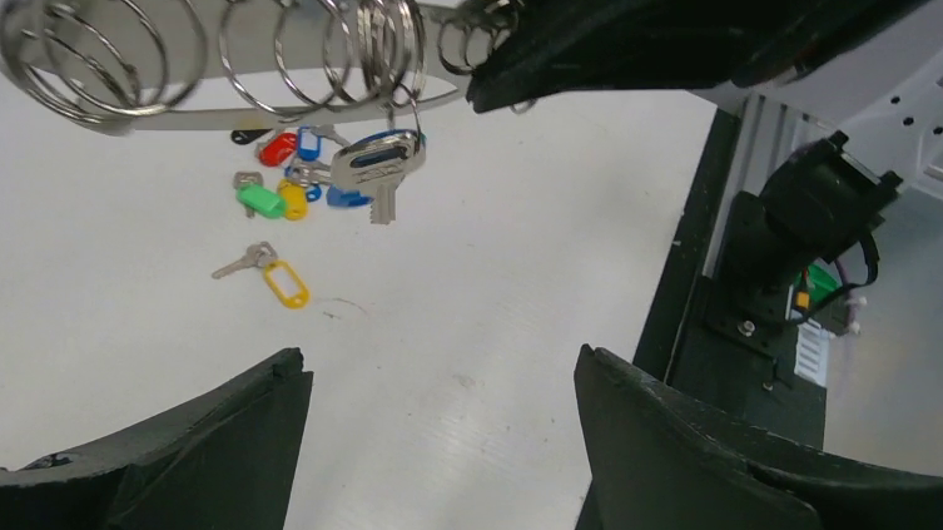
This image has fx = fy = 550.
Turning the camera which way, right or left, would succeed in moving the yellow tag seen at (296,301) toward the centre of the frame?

left

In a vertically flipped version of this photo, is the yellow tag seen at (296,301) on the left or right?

left

